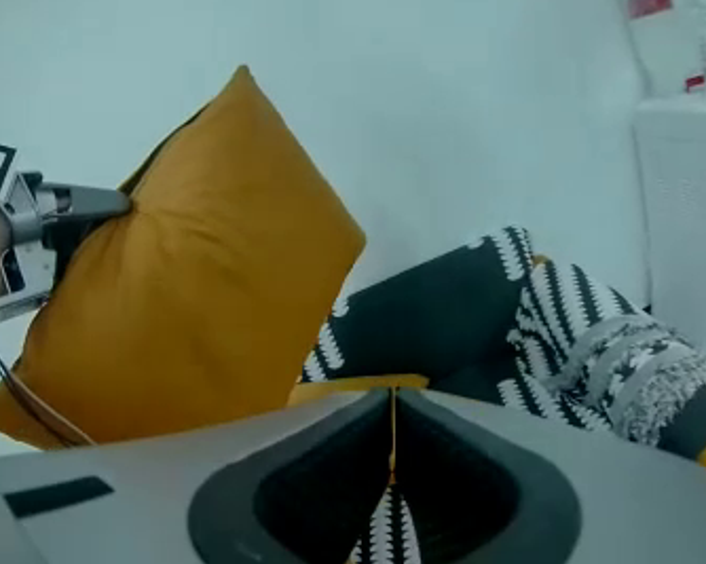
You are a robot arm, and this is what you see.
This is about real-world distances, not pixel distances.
dist pixel x=434, y=49 to pixel x=402, y=94? Reply in plain English. Just about 0.135 m.
Which is nearer in depth, pixel x=601, y=372 or pixel x=313, y=151? Reply in plain English. Pretty sure it's pixel x=601, y=372.
For this image, determine the depth of pixel x=402, y=94. Reply in plain English. 0.663 m or so.
From this vantage point, how far off is pixel x=675, y=127? Reply in plain English. Close to 0.491 m.
depth check: pixel x=91, y=233 vs pixel x=525, y=174, which is farther
Reply in plain English. I think pixel x=525, y=174.
Along the viewing direction, how far away is pixel x=434, y=49? Reply in plain English. Approximately 0.611 m.
